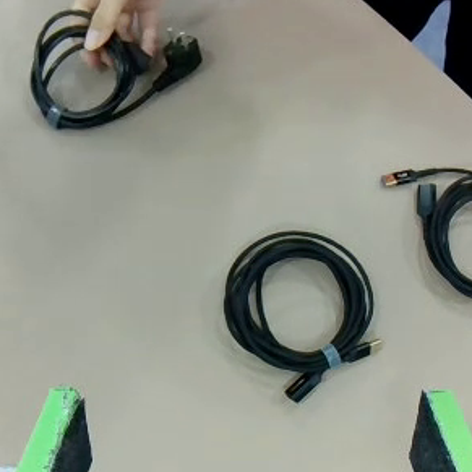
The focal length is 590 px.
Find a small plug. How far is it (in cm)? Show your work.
Location: (182, 52)
Edges: (157, 76), (197, 43)
Size in the image = √((197 - 157)² + (76 - 43)²) = 52 px
True size ≈ 5.2 cm
Distance from the camera = focal length · true size / size in the image = 590 · 5.2 / 52 = 59.0 cm
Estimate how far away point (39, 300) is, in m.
0.509
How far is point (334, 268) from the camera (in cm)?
51.6
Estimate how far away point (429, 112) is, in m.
0.578
